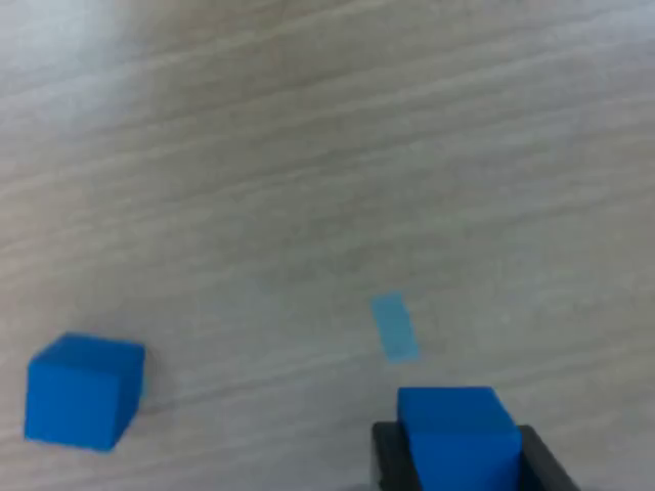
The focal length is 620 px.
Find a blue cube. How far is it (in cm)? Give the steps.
Pixel: (85, 381)
Opposite edges: (27, 382), (139, 400)
Apparent size = √((139 − 27)² + (400 − 382)²) = 113 px
Physical size ≈ 3.4 cm
Distance = focal length × physical size ÷ apparent size = 620 × 3.4 ÷ 113 = 18.7 cm
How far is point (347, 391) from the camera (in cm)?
20.5
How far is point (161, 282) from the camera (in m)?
0.196
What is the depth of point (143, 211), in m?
0.190
